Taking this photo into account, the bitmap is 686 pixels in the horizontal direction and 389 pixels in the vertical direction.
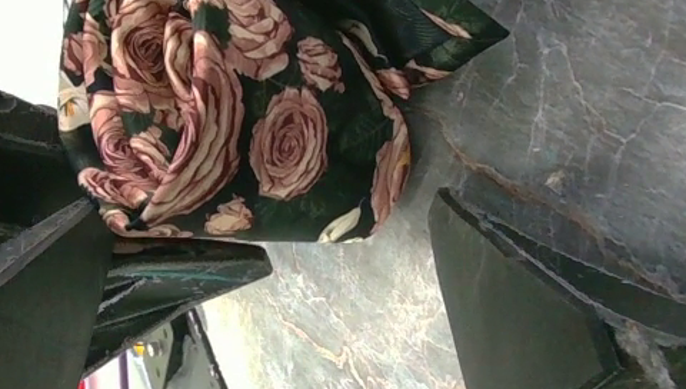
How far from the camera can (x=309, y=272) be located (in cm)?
22.3

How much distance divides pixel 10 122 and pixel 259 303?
0.458 feet

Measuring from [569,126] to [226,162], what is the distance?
0.067 meters

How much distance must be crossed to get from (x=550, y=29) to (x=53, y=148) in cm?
12.5

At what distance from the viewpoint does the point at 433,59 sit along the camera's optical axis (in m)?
0.136

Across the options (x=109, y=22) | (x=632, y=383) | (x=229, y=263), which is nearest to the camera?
(x=632, y=383)

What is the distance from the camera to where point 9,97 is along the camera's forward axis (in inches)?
6.17

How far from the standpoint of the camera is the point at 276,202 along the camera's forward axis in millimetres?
128

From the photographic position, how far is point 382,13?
13.2 cm

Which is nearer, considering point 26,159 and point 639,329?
point 639,329

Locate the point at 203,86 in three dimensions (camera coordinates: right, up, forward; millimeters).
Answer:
(-25, 19, 108)

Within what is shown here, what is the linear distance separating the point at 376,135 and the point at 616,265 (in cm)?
5.6

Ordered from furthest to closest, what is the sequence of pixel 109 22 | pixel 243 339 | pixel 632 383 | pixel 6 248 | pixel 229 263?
pixel 243 339 > pixel 229 263 > pixel 109 22 > pixel 6 248 > pixel 632 383

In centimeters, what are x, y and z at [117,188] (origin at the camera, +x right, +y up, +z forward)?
(-4.5, 0.1, 11.8)

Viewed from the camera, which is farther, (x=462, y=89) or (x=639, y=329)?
(x=462, y=89)

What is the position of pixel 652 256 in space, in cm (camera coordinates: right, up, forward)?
(5.4, -1.0, 11.5)

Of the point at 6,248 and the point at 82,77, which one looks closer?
the point at 6,248

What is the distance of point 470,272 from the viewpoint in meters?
0.128

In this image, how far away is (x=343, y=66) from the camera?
137mm

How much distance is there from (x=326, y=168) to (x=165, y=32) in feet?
0.148

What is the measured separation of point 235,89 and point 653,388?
0.079 metres

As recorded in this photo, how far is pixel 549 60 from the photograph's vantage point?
0.413 feet

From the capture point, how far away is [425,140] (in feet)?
0.528
